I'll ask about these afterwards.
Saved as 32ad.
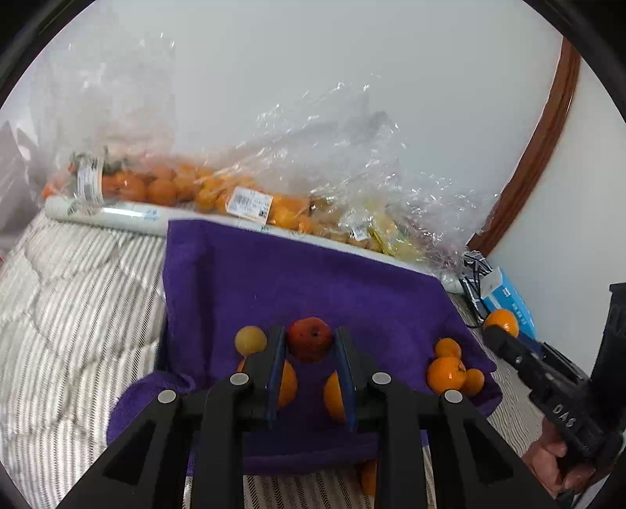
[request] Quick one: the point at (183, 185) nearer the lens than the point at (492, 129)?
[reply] yes
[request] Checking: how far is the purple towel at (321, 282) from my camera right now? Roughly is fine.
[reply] 27 centimetres
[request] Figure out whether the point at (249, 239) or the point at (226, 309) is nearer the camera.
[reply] the point at (226, 309)
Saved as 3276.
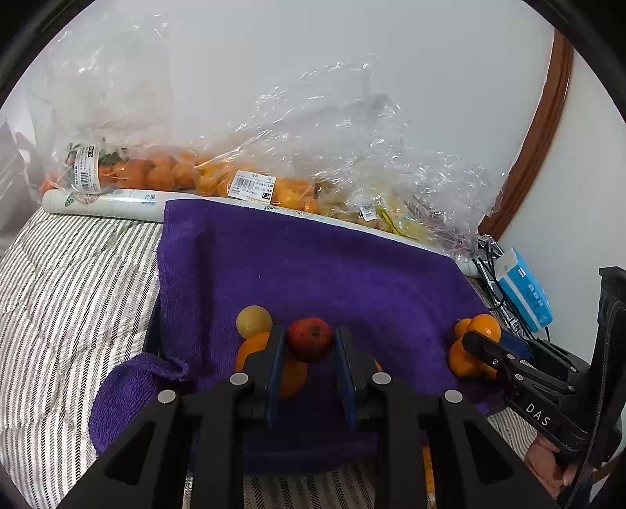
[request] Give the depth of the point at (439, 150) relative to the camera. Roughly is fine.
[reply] 39 centimetres
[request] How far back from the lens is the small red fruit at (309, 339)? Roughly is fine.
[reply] 11 centimetres
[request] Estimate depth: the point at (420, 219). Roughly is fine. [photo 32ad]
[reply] 36 centimetres
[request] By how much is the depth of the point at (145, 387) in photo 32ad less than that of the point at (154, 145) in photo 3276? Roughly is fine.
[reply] 15 centimetres
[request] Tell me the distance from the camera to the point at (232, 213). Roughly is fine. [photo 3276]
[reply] 21 centimetres
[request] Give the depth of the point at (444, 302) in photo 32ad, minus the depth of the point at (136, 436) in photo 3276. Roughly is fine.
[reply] 26 centimetres
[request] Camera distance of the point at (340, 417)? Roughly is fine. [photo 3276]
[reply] 13 centimetres
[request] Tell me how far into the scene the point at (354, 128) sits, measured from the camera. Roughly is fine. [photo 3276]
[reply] 30 centimetres
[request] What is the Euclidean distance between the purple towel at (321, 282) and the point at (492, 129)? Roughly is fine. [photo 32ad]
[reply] 54 centimetres
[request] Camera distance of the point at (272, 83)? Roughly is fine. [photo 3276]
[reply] 24 centimetres
